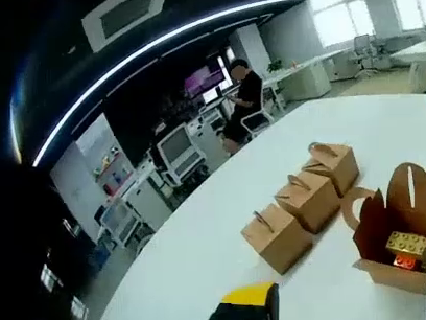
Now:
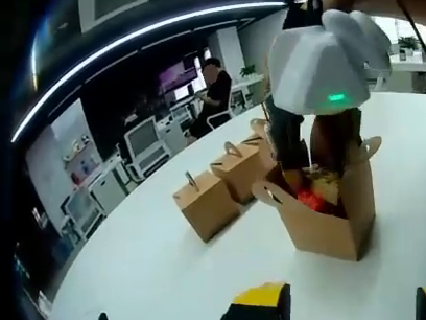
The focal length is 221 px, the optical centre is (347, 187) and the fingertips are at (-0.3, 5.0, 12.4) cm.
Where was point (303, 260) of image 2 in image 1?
[378, 293]
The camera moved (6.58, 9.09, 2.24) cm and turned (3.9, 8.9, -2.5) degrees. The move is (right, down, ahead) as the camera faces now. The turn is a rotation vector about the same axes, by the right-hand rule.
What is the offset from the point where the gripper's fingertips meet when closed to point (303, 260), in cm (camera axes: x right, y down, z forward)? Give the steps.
Same point in image 1: (378, 293)
Lens distortion: too large to triangulate
Estimated depth ≈ 29.4 cm
Right of the camera ≈ -6.2 cm
Down from the camera ≈ 10.2 cm
Offset = (right, down, depth) - fingertips = (-6.2, 10.2, 29.4) - (-0.3, 5.0, 12.4) = (-5.9, 5.2, 17.0) cm
Would the fingertips close on that exact spot? no
